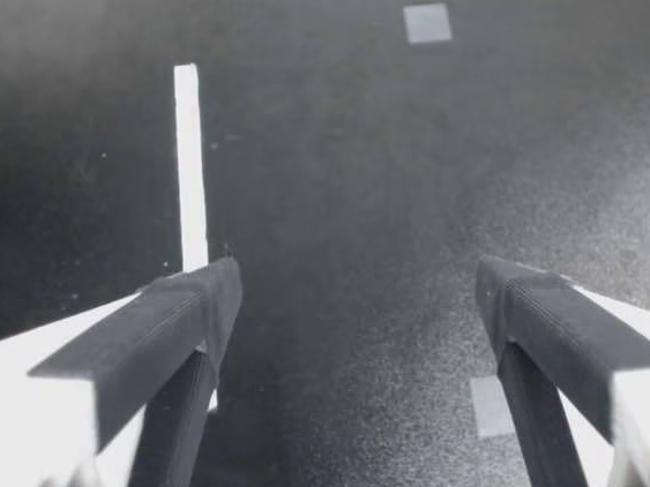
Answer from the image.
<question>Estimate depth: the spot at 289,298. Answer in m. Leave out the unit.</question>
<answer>0.279</answer>
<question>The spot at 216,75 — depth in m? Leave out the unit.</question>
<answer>0.310</answer>
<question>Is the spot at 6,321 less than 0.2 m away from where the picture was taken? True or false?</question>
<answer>False.</answer>
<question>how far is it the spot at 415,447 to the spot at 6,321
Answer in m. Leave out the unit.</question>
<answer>0.158</answer>
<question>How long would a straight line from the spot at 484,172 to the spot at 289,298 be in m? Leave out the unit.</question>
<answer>0.092</answer>
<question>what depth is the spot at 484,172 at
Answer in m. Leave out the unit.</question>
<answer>0.292</answer>
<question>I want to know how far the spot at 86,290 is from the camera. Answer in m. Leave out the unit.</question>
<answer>0.283</answer>
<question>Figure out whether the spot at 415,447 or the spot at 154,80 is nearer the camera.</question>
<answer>spot at 415,447</answer>
